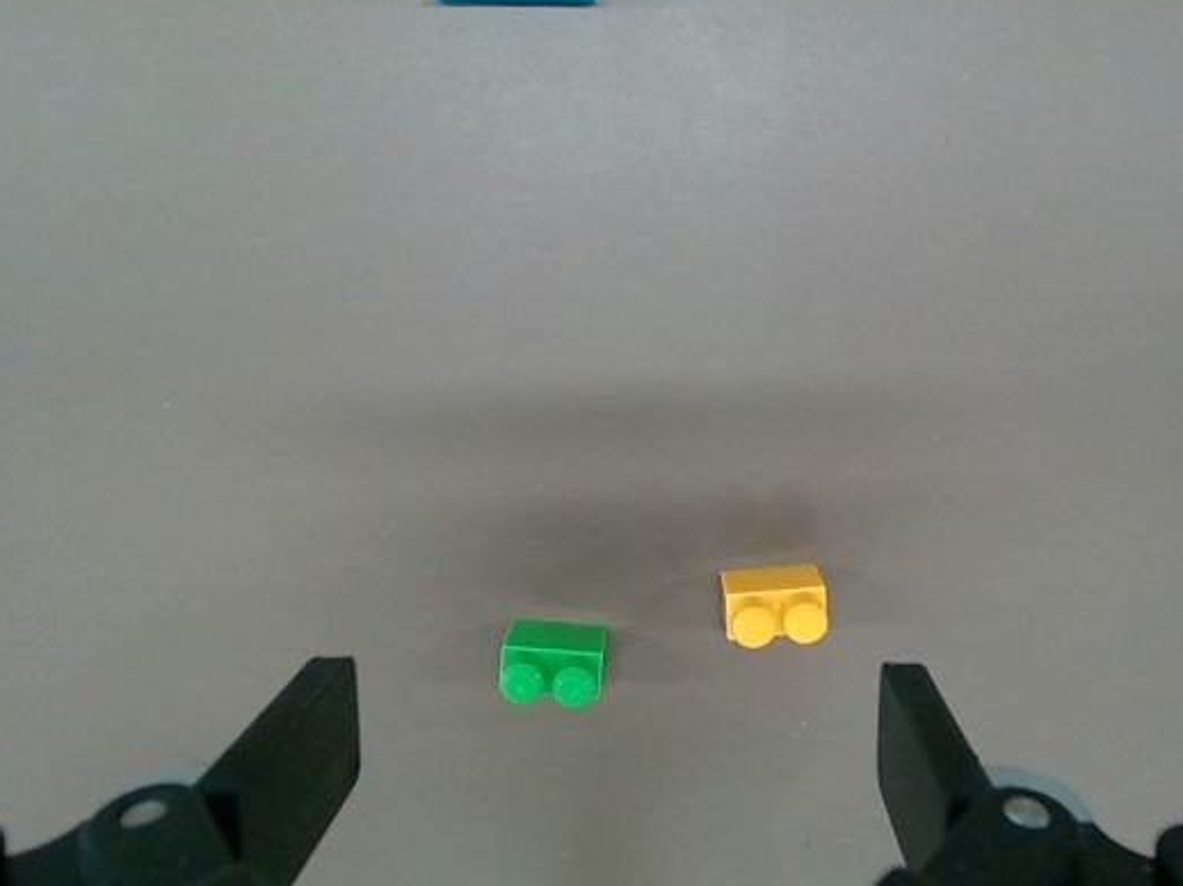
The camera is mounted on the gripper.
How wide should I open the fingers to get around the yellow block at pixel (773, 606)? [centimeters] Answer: 4.4 cm
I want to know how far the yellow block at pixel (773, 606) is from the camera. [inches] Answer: 21.4 in
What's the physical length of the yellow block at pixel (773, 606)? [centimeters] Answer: 6.4 cm
